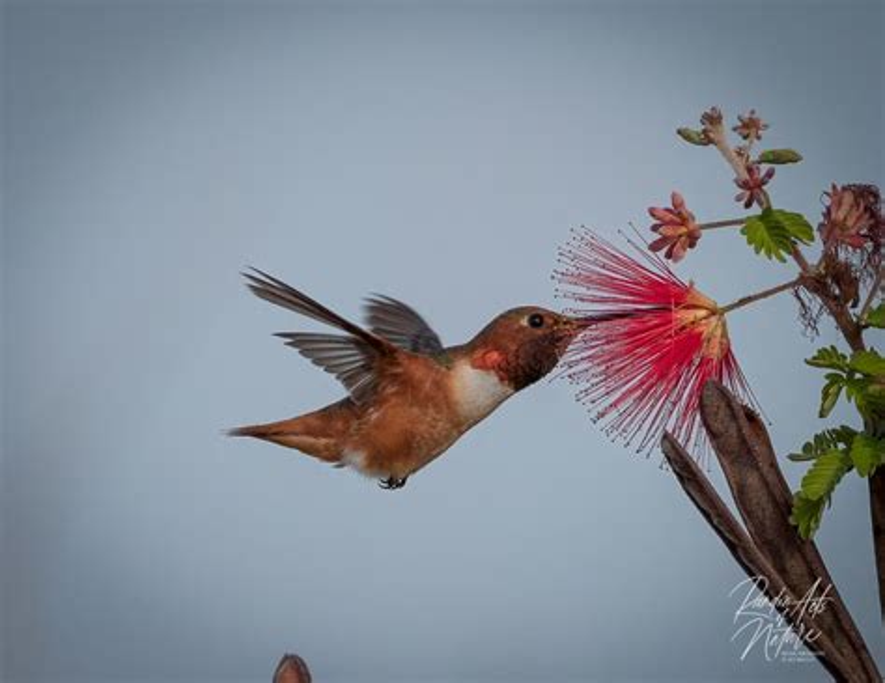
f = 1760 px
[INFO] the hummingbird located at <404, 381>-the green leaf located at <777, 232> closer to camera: the green leaf
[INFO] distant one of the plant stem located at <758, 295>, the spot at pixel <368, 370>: the spot at pixel <368, 370>
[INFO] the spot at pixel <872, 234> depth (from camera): 34.0cm
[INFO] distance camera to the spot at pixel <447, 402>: 38.2cm
